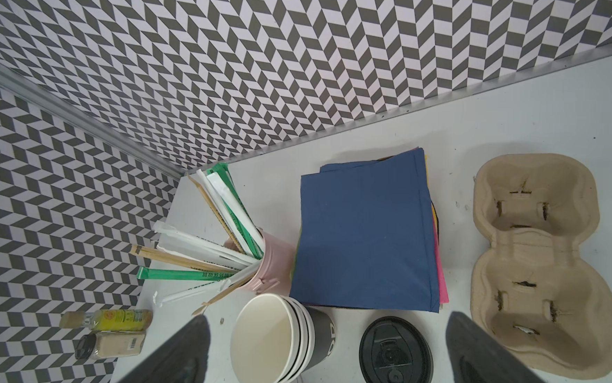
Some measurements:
point (x=449, y=14) distance to camera = 34 cm.
range to the navy napkin located at (x=365, y=238) = 33 cm.
the loose black lid located at (x=396, y=354) vs the pink holder located at (x=276, y=264) closest = The loose black lid.
point (x=229, y=74) or point (x=450, y=223) farther away = Point (x=229, y=74).
